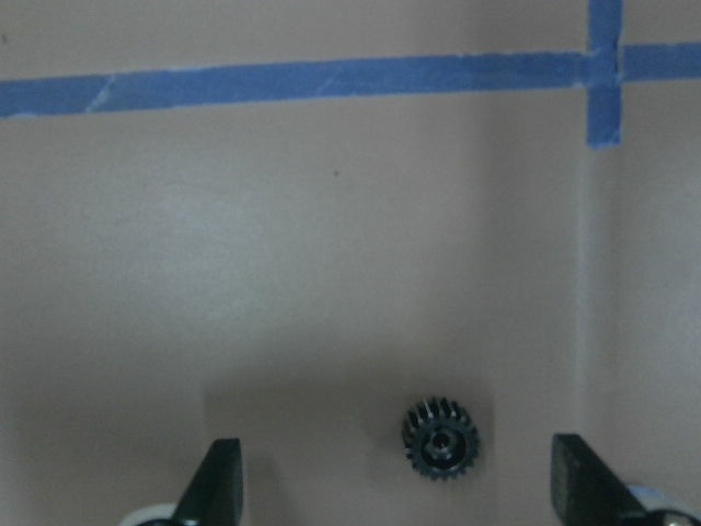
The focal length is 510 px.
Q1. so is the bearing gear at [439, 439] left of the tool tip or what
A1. No

